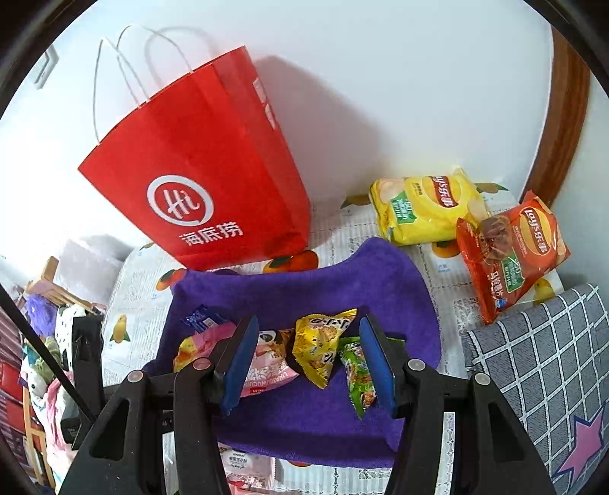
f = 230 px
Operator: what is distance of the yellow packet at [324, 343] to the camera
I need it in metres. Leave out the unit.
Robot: 0.216
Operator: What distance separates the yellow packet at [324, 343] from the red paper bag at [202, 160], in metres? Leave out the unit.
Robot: 0.209
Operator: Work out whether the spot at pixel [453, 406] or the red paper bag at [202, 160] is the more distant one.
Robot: red paper bag at [202, 160]
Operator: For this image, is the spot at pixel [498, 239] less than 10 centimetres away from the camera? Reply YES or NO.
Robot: NO
